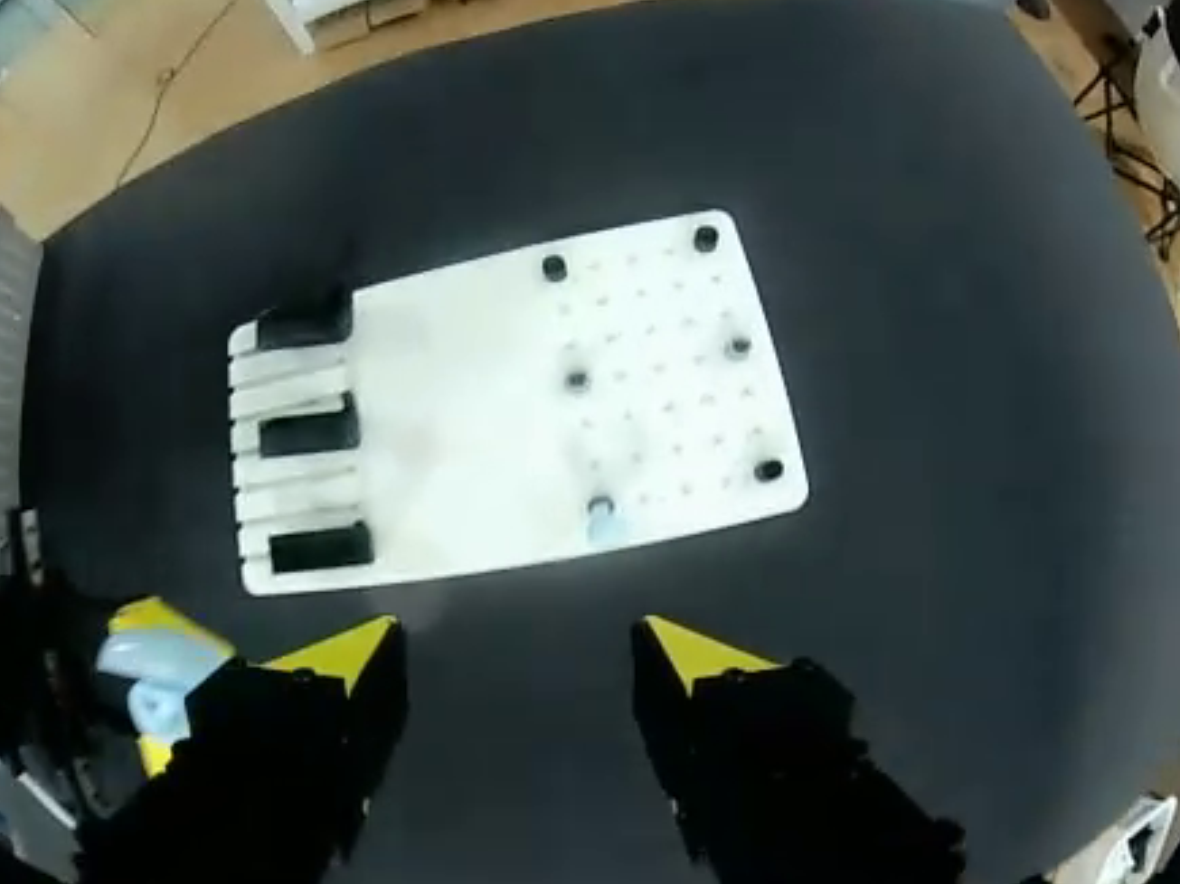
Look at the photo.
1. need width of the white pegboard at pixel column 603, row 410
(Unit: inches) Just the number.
6.1
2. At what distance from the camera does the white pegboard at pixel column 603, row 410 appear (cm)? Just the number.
27.2
